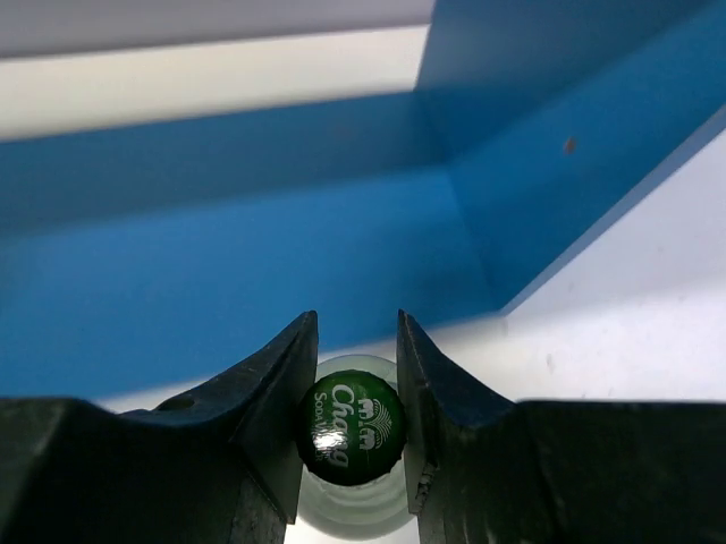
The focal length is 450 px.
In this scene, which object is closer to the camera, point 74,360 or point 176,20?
point 74,360

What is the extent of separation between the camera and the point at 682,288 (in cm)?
32.9

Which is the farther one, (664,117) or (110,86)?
(110,86)

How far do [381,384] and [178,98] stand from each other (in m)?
0.34

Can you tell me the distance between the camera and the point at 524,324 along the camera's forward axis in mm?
303

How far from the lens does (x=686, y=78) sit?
0.460ft

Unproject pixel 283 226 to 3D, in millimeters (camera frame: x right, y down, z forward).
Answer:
(-60, -30, 304)

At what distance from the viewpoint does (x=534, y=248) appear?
0.24 meters

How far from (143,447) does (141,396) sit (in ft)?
0.84

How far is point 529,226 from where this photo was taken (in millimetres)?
244

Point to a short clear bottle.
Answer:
[351, 431]

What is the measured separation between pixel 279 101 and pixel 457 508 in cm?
36.6

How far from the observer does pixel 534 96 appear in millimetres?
218

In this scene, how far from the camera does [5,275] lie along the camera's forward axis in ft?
0.88

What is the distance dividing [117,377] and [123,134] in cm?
17.7

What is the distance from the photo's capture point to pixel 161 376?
0.843 ft

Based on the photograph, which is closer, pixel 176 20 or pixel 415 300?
pixel 415 300

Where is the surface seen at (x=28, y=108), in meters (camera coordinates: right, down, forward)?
(-0.255, -0.120, 0.327)
